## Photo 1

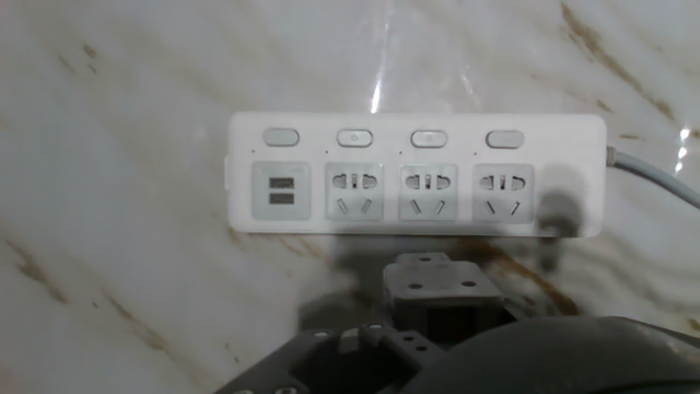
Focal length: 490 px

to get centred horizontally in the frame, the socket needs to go left.
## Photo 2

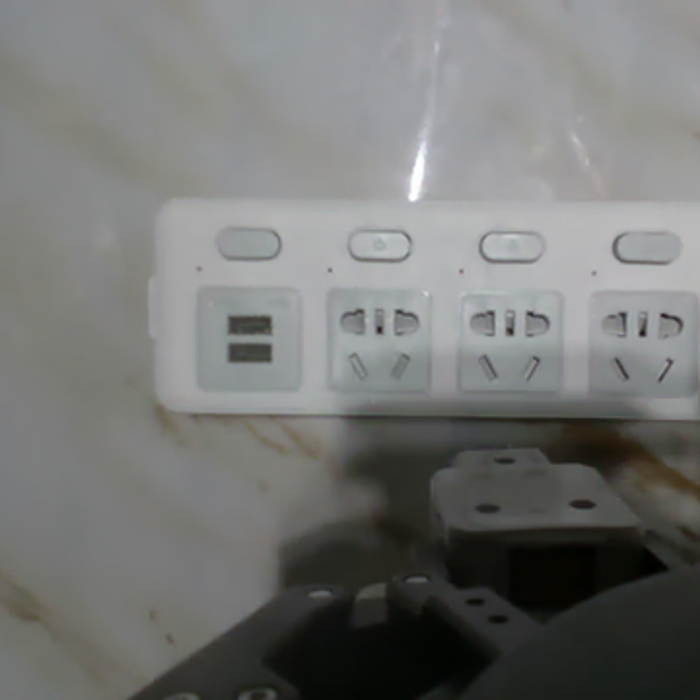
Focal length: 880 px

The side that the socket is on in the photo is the right.
